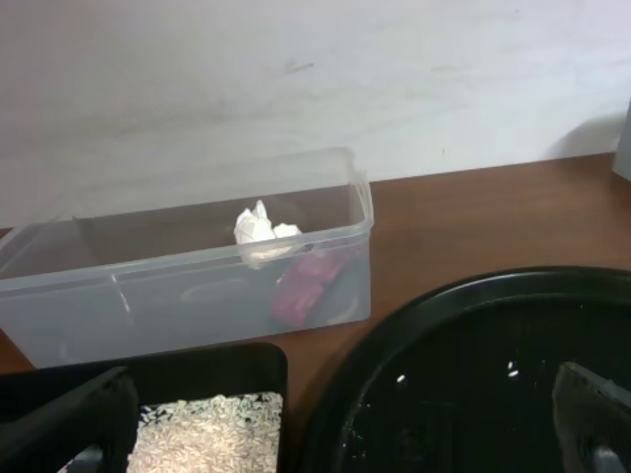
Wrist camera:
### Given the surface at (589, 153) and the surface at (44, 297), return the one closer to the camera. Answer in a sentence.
The closer one is the surface at (44, 297).

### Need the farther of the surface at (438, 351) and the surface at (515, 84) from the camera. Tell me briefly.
The surface at (515, 84), by depth.

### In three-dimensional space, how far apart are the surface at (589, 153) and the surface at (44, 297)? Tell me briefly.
About 674 mm apart.

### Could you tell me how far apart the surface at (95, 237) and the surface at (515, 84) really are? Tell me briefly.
Roughly 557 mm in a straight line.

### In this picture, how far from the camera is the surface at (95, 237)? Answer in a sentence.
It's roughly 501 mm from the lens.

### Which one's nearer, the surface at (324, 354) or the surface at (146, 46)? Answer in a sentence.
That would be the surface at (324, 354).

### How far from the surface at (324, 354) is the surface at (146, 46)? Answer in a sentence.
The distance is about 449 mm.

